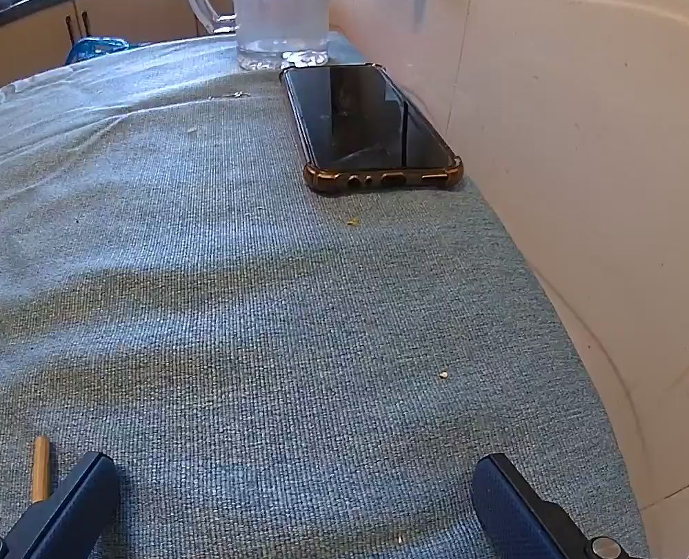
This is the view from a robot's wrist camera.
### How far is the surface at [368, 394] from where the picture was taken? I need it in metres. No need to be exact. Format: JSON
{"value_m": 0.12}

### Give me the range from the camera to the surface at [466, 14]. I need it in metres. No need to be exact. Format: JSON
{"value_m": 0.38}

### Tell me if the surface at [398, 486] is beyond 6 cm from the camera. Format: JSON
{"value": true}

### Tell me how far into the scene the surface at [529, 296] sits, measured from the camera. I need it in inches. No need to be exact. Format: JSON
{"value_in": 6}

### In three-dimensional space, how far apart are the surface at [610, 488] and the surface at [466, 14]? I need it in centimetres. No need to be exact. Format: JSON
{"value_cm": 45}

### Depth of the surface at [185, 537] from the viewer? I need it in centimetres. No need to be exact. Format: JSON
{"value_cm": 9}

